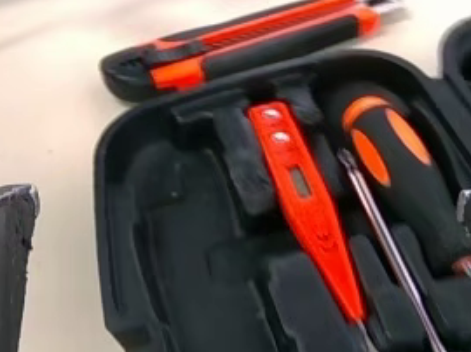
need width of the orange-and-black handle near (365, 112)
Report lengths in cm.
2.3 cm
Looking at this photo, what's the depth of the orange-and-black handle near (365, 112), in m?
0.276 m
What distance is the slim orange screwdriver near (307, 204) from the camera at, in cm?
25.3 cm
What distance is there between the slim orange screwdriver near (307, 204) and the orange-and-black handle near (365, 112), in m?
0.050 m
